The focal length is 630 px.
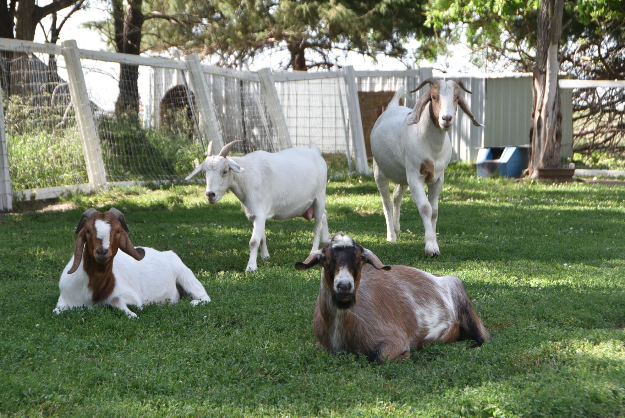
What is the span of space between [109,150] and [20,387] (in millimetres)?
9488

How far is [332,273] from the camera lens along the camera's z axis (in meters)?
3.88

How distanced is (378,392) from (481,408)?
0.58 metres

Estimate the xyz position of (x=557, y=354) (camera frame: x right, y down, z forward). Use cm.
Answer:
(151, 89, 386)

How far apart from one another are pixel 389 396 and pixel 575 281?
3.32 m

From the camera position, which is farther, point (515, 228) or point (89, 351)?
point (515, 228)

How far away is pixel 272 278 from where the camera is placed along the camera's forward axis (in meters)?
6.38

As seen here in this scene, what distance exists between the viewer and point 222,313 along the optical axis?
16.5 feet

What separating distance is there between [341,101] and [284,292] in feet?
35.8

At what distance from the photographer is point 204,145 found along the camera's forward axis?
1312 cm

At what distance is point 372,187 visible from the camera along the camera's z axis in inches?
512

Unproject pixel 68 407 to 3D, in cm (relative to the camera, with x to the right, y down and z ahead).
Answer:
(-126, 103, 324)

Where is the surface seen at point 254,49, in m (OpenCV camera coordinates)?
(-1.97, -5.40, 21.17)

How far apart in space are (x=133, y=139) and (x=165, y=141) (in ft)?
2.36

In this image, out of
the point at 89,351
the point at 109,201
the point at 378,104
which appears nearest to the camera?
the point at 89,351

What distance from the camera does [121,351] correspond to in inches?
163

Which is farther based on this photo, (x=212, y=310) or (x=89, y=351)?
(x=212, y=310)

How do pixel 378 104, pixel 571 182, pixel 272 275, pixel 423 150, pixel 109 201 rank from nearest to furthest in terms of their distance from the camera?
1. pixel 272 275
2. pixel 423 150
3. pixel 109 201
4. pixel 571 182
5. pixel 378 104

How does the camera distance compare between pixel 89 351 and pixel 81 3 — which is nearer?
pixel 89 351

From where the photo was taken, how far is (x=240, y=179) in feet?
23.2

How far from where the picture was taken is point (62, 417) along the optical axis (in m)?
3.11

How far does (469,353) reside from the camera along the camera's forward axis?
4.06 meters

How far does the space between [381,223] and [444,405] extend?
6.36 metres
